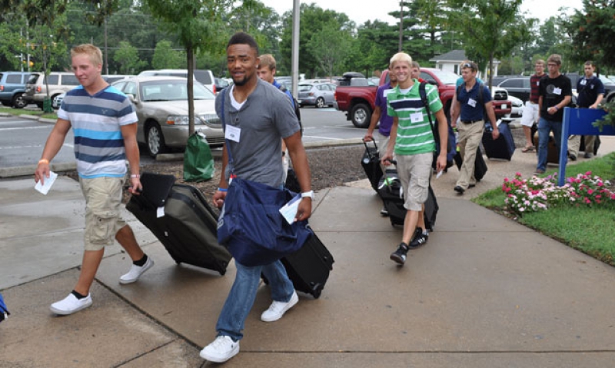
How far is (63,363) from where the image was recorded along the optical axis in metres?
3.49

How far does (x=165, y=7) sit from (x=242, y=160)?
237 inches

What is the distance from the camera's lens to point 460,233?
6340 mm

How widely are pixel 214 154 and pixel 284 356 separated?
8.42 meters

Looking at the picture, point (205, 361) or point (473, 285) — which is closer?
point (205, 361)

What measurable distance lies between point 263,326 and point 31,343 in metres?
1.40

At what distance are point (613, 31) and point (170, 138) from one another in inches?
292

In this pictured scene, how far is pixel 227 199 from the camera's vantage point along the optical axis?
354 cm

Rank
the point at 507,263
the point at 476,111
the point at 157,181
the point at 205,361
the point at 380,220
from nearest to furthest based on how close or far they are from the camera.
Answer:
the point at 205,361 → the point at 157,181 → the point at 507,263 → the point at 380,220 → the point at 476,111

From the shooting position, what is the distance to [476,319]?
413 cm

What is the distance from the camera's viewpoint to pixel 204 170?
28.8 feet

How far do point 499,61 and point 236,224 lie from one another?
17.2 metres

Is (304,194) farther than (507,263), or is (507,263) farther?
(507,263)

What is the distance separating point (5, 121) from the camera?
21219mm

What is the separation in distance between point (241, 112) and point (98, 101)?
4.02ft

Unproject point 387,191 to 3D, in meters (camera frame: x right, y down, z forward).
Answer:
(0.80, 0.08, 6.27)

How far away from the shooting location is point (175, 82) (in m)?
12.9

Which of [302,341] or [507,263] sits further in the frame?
[507,263]

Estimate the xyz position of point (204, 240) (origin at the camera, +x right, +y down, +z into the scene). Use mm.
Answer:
(-757, 411, 4574)

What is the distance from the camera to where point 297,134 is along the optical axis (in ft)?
11.8

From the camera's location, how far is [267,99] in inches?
139

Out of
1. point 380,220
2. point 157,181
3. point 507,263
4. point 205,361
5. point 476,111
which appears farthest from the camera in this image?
point 476,111

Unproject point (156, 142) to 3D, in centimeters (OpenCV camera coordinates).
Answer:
(-281, -77, 1163)
